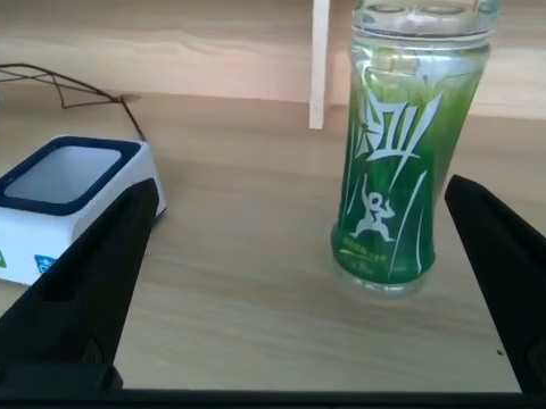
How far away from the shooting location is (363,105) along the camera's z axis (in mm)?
174

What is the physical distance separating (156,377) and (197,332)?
0.03m

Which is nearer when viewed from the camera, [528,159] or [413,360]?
[413,360]

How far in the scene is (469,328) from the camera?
0.706 ft

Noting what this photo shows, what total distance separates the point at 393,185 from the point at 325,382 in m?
0.11

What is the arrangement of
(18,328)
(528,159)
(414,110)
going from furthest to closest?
(528,159), (414,110), (18,328)

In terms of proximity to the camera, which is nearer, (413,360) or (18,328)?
(18,328)

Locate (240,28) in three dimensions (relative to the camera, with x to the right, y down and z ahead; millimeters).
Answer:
(-45, -246, 523)

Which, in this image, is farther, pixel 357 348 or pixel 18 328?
pixel 357 348

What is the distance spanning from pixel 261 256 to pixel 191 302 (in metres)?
0.06

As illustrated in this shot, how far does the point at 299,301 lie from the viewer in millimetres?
238

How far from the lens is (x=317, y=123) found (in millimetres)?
457

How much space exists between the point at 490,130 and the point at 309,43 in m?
0.25

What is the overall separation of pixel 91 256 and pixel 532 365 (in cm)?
10.0

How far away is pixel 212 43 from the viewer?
0.55m

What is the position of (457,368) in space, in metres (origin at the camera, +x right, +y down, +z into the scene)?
(0.098, 0.087, 0.197)

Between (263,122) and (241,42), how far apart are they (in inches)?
5.32

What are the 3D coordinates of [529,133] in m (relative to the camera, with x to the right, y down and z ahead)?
(0.290, -0.081, 0.417)

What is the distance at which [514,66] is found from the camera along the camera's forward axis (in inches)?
16.93

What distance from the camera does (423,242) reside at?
21.2 centimetres

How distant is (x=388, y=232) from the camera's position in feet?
0.67

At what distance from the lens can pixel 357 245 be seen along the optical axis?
8.70 inches

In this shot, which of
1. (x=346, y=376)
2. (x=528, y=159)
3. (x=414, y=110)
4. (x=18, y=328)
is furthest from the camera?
(x=528, y=159)
